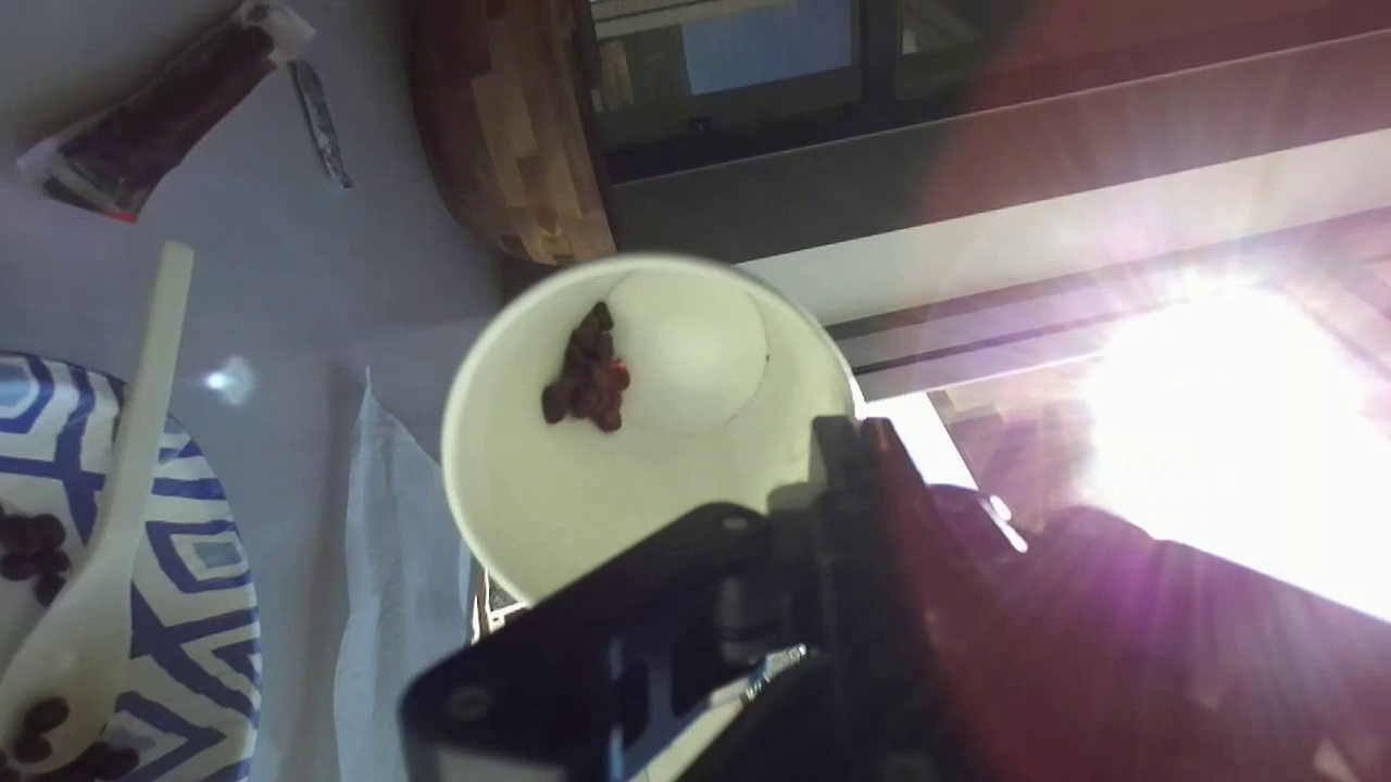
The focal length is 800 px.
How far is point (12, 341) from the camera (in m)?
0.230
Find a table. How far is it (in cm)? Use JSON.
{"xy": [271, 284], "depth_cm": 38.8}
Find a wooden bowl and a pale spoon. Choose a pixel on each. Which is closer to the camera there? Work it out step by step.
Wooden bowl: at (512, 130), depth ≈ 65.5 cm
Pale spoon: at (141, 413), depth ≈ 22.2 cm
Comparison: 22.2 < 65.5
Closer to the camera: pale spoon
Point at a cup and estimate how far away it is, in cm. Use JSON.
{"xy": [651, 479], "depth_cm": 23.0}
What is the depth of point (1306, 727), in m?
0.093
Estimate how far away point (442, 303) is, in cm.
67.7
